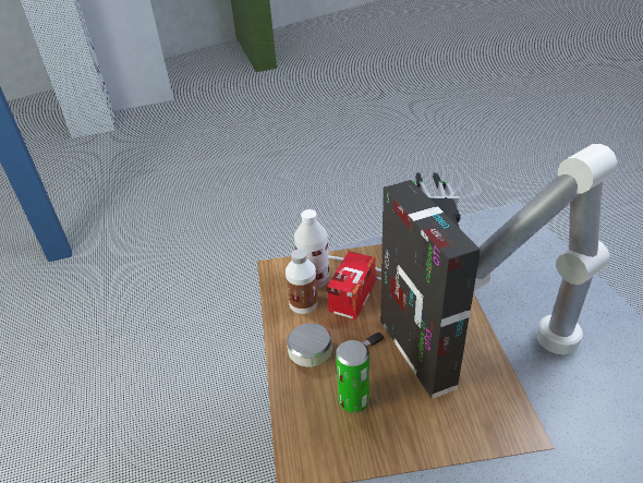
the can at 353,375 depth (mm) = 883
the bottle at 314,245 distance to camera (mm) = 1120
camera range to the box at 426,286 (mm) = 856
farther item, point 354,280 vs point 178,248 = point 178,248
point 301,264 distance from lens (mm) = 1077
